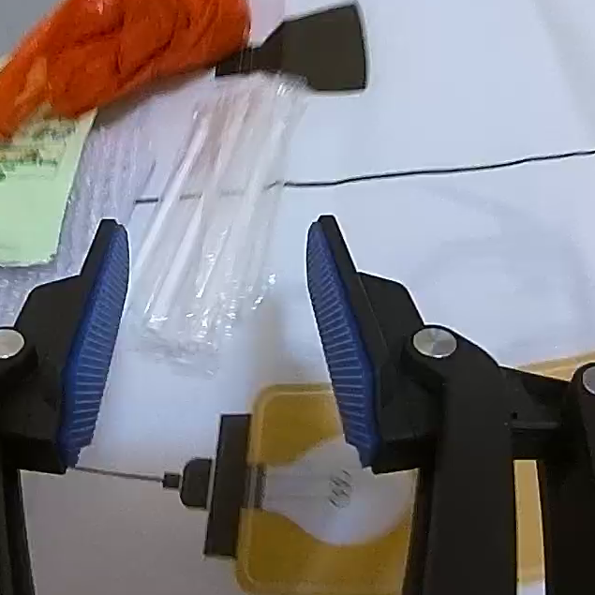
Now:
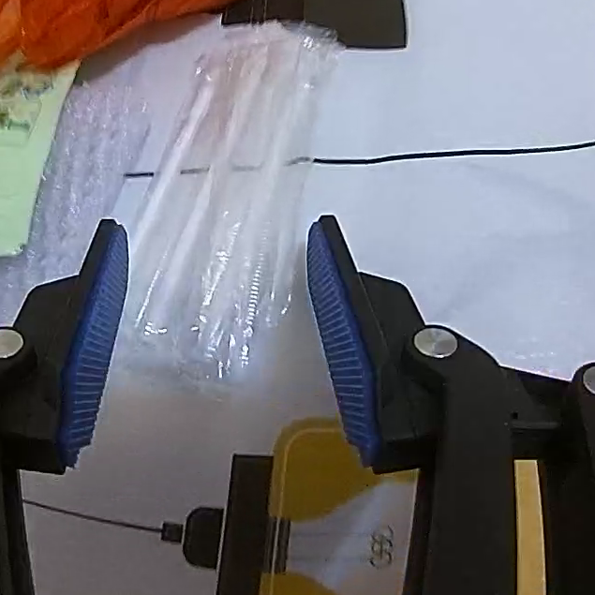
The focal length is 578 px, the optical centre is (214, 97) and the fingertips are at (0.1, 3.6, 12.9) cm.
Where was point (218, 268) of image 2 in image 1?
[208, 268]
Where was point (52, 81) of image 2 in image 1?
[74, 125]
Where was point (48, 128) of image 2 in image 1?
[72, 163]
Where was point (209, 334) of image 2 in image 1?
[201, 320]
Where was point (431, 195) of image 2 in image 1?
[381, 209]
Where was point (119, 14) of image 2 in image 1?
[129, 70]
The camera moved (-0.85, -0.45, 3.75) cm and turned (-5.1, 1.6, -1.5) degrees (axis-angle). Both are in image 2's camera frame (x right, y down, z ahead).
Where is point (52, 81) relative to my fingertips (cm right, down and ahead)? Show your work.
In image 1: (74, 125)
Lens distortion: too large to triangulate
Depth ≈ 17.3 cm
Right of the camera ≈ -5.0 cm
Down from the camera ≈ -0.5 cm
From the fingertips = (right, down, depth) − fingertips = (-5.0, -0.5, 17.3) − (0.1, 3.6, 12.9) = (-5.1, -4.1, 4.4) cm
Would closing now pinch that exact spot? no
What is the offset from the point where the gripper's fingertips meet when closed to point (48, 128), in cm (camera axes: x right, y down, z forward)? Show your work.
In image 1: (72, 163)
Lens distortion: small
Without the rotation = (72, 163) rotated by (5.1, -1.6, 1.5) degrees = (55, 108)
Shift in y = 108 − 128 = -20 px
Pixels from centre = 108 − 97 = 11 px
Depth = (focal length × move down − pixels from centre × move ahead) / shift = (578 × (-0.45) − 11 × 3.75) / (-20) = (-260.1 − 41.25) / (-20) = -301.35 / (-20) = 15.1 cm
Right of the camera ≈ -4.5 cm
Down from the camera ≈ 0.8 cm
From the fingertips = (right, down, depth) − fingertips = (-4.5, 0.8, 15.1) − (0.1, 3.6, 12.9) = (-4.6, -2.8, 2.2) cm
Would closing now pinch that exact spot? no
